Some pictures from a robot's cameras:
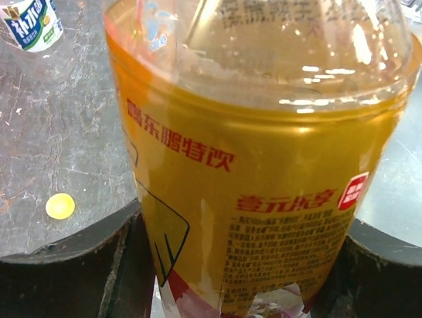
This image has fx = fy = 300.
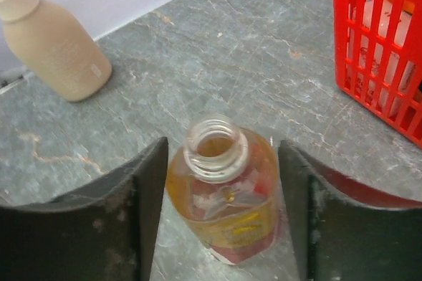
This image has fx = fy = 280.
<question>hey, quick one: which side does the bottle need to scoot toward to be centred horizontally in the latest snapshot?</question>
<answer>right</answer>
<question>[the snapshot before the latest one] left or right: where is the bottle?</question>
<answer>left</answer>
